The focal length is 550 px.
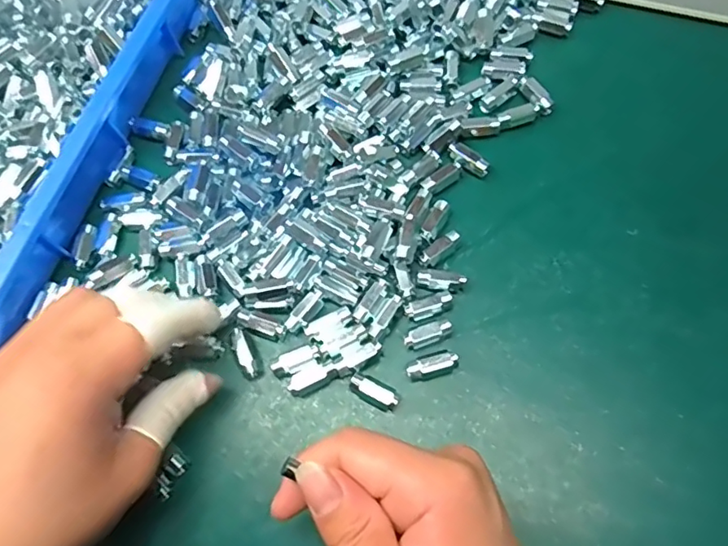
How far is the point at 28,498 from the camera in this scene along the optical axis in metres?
0.207

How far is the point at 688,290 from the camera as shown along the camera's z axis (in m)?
0.310

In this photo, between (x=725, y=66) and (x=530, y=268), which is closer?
(x=530, y=268)

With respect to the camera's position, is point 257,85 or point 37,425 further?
point 257,85

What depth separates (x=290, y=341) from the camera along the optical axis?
310 mm

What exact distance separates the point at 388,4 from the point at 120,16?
17.9 cm

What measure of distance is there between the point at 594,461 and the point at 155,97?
0.351 metres

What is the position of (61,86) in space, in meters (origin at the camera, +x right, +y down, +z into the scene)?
(-0.189, -0.116, 0.343)

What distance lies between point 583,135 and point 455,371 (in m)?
0.174

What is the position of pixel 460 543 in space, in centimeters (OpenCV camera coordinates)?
(3.5, 9.7, 19.7)

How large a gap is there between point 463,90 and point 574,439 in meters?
0.225

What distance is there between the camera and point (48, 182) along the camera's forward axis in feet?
0.998

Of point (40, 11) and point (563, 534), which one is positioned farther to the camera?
point (40, 11)

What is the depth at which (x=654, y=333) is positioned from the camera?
0.991 ft

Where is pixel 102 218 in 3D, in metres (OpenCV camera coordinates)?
(-0.161, -0.033, 0.337)

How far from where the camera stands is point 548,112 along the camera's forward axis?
35.7cm

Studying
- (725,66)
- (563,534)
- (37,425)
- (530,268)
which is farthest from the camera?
(725,66)

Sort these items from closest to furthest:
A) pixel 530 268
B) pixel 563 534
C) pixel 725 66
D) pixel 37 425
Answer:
1. pixel 37 425
2. pixel 563 534
3. pixel 530 268
4. pixel 725 66

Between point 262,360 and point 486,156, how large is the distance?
0.187 metres

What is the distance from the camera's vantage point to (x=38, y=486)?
0.685ft

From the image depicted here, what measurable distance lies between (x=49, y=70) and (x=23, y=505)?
0.863 feet

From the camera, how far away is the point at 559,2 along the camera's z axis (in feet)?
1.245

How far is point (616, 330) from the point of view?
0.306 meters
